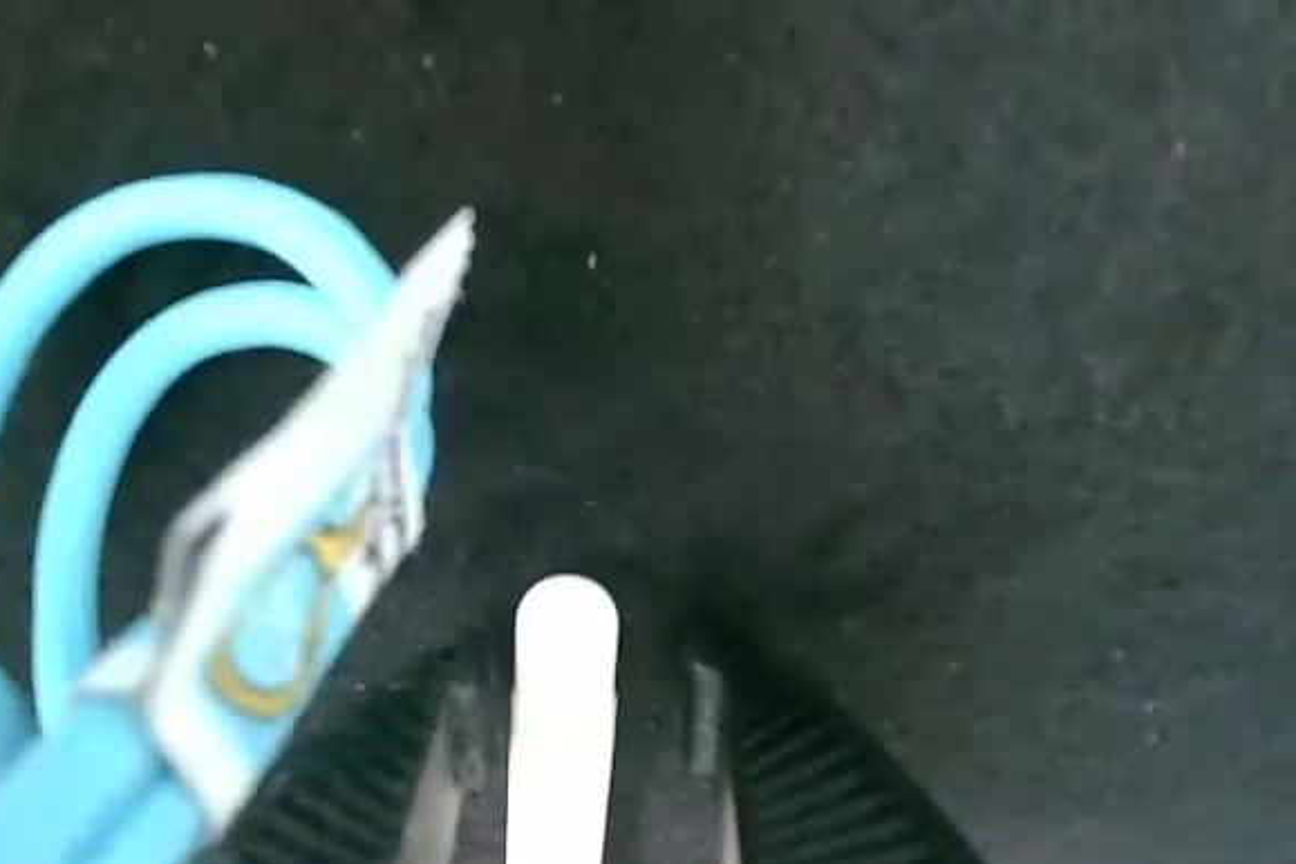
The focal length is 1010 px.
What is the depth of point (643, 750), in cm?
12.6
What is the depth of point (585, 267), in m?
0.10
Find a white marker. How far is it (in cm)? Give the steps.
Location: (567, 621)
Edges: (506, 821), (602, 831)
Span in pixels = √((602 − 506)² + (831 − 821)²) = 97 px
True span ≈ 1.2 cm
Depth = focal length × true span ÷ span in pixels = 1010 × 1.2 ÷ 97 = 12.5 cm
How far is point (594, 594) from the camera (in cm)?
11.5
